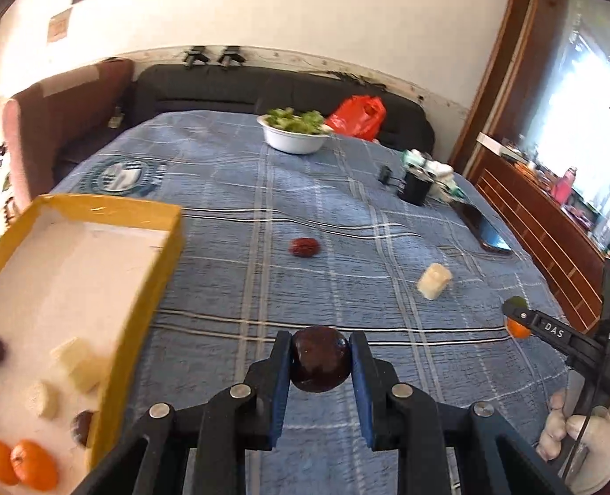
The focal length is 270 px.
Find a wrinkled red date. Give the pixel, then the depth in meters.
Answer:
(304,248), 0.284 meters

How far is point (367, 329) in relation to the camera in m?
0.236

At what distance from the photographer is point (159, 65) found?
3.920ft

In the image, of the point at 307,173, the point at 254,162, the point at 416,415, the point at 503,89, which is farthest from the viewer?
the point at 503,89

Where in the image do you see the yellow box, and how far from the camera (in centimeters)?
(146,288), 17.9 centimeters

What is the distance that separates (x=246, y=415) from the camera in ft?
0.227

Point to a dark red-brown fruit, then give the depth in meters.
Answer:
(320, 362), 0.104 meters

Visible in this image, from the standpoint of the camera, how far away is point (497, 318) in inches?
10.72

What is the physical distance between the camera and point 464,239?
403 mm

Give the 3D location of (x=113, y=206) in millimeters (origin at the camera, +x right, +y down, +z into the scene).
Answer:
(-213, -50, 246)

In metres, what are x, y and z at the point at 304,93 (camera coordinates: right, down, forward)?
(-0.014, -0.851, 1.323)

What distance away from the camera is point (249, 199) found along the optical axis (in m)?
0.349

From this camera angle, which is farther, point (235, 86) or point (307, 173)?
point (235, 86)

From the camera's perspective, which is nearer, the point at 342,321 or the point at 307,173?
the point at 342,321

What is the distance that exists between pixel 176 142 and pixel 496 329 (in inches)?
24.01

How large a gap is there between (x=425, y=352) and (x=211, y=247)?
241mm

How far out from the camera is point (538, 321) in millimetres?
174

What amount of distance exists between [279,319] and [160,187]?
0.858 ft

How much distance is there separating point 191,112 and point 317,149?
360 mm

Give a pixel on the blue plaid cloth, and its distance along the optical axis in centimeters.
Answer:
(243, 280), 25.2 centimeters

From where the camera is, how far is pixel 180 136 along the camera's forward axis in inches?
19.04
